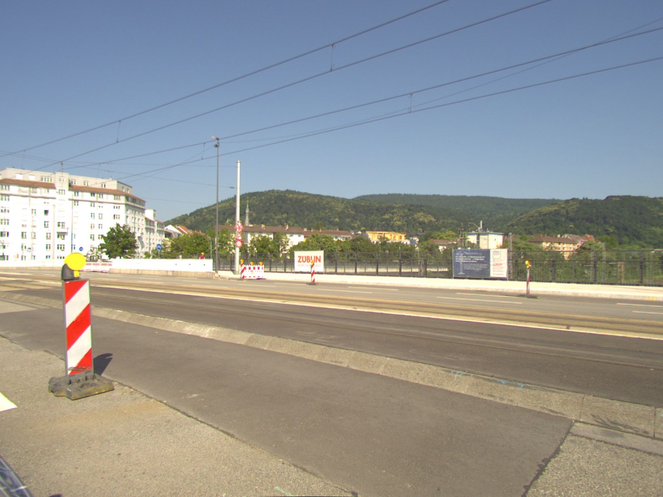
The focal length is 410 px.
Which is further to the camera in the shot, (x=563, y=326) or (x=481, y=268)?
(x=481, y=268)

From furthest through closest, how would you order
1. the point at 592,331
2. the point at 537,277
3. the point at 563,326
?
the point at 537,277 → the point at 563,326 → the point at 592,331

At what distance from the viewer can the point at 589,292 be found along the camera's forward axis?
1910 cm

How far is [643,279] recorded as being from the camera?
21934mm

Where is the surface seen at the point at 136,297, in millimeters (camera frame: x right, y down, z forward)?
(-6387, 1544, 13255)

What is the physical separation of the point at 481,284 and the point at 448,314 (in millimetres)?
16024

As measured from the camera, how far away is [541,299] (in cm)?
1686

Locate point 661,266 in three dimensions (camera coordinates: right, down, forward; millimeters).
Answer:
(16474, 897, 21513)

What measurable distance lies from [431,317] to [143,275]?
115 feet

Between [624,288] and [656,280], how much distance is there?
2303 mm

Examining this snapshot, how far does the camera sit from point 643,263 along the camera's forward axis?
21954mm

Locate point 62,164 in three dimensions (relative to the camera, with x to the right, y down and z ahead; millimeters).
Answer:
(-16521, -5049, 24647)

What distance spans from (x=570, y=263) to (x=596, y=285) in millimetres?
1815

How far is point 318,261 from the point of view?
35294 millimetres

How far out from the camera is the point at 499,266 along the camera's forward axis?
26126 millimetres

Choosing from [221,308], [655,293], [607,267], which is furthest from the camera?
[607,267]

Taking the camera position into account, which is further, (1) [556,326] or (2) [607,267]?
(2) [607,267]

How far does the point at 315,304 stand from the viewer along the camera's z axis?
1108 cm

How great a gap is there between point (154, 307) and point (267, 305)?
291 centimetres

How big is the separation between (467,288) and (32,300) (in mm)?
19207

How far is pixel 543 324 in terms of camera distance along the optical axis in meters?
7.95

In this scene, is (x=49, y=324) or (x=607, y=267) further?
(x=607, y=267)

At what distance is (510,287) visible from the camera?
71.4 ft
